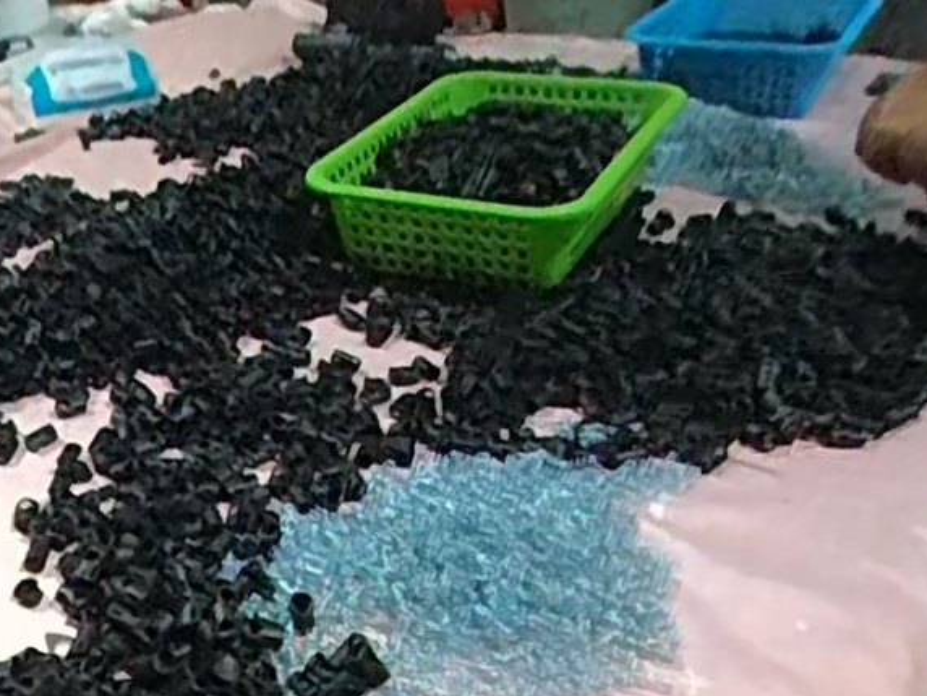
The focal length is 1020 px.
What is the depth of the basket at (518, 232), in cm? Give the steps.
Endpoints: (311, 164), (634, 187)
Physical size ~ 26.4 cm
Apparent size = sqrt((634 - 311)**2 + (187 - 164)**2) = 324 px
Depth = focal length * physical size / apparent size = 1020 * 26.4 / 324 = 83.1 cm
